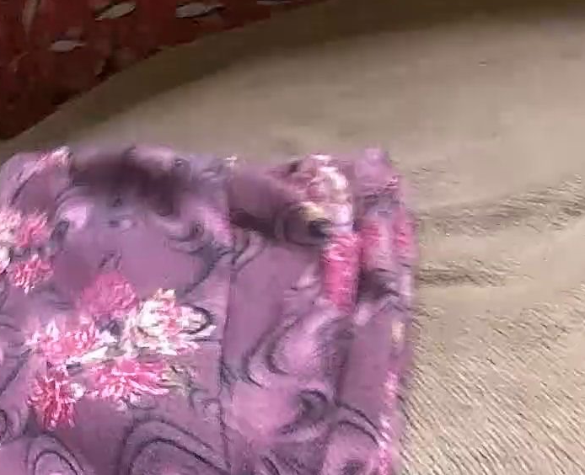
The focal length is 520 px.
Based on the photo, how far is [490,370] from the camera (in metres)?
0.130

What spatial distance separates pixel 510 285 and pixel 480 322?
0.017 metres

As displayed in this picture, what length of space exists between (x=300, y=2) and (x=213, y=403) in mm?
430

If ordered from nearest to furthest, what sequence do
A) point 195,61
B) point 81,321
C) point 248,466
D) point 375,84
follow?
1. point 248,466
2. point 81,321
3. point 375,84
4. point 195,61

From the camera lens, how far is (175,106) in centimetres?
36.4

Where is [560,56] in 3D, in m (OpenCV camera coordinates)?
(0.136, -0.097, 0.228)

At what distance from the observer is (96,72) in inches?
21.66

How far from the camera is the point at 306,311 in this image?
0.434 feet

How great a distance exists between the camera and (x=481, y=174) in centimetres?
18.8

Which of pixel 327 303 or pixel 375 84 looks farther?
pixel 375 84

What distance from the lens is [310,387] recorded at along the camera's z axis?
0.118 m

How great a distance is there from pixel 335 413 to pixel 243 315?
36mm

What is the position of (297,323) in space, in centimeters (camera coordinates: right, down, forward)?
(0.1, 2.2, 13.0)

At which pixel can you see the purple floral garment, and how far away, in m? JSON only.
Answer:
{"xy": [154, 345], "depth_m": 0.130}

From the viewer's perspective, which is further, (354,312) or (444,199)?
(444,199)

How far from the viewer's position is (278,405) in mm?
115

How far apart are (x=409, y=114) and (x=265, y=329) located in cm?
14.7

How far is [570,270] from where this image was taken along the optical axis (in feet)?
0.472
